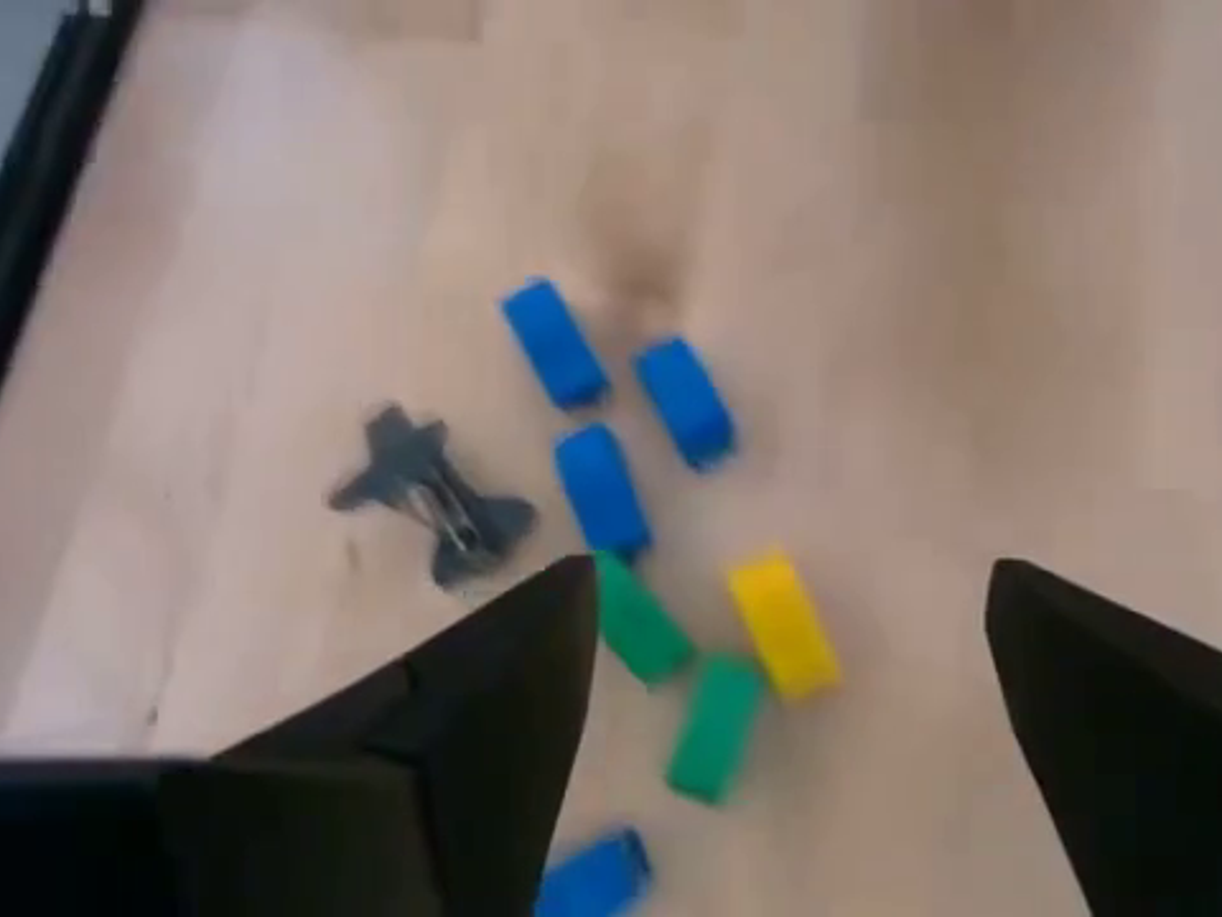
1. Length of the yellow stapler (longest side)?
(A) 4 centimeters
(B) 2 centimeters
(C) 7 centimeters
A
2. I'd like to know the width of the yellow stapler. Round it.
2 centimeters
3. What's the distance to the yellow stapler from the camera position?
(A) 22 centimeters
(B) 14 centimeters
A
